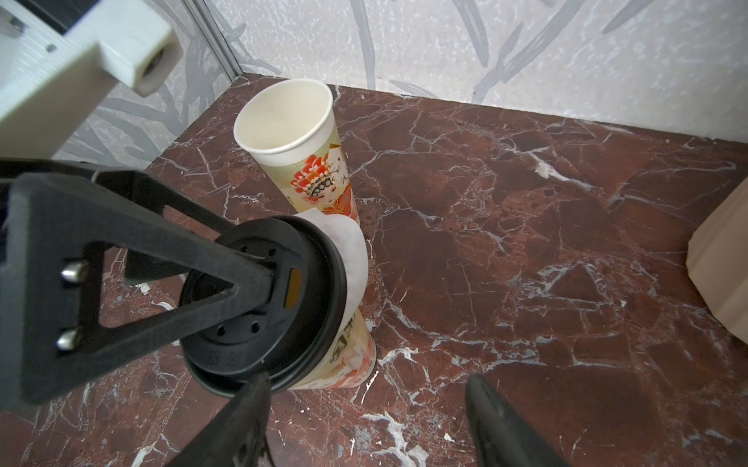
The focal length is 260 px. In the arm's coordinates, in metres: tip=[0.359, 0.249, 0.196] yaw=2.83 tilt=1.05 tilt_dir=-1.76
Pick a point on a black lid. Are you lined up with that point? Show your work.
Black lid: pixel (276, 339)
Going straight down, the gripper lands at: (407, 406)
Error right in the image: about -0.041 m
Error up in the image: about 0.017 m
Image right, in the arm's axes = (cos(yaw), sin(yaw)) = (cos(2.83), sin(2.83)) = (-0.952, 0.307)
Image up, in the arm's axes = (-sin(yaw), cos(yaw)) = (-0.307, -0.952)
Move = error right * image right + error up * image up = -0.041 * (-0.952, 0.307) + 0.017 * (-0.307, -0.952) = (0.034, -0.029) m
Goal = tip + move = (0.359, 0.249) + (0.034, -0.029) = (0.393, 0.220) m
Distance to move = sqrt(0.034^2 + (-0.029)^2) = 0.045 m
Lined up (within 0.02 m)? 0.045 >= 0.02, so no
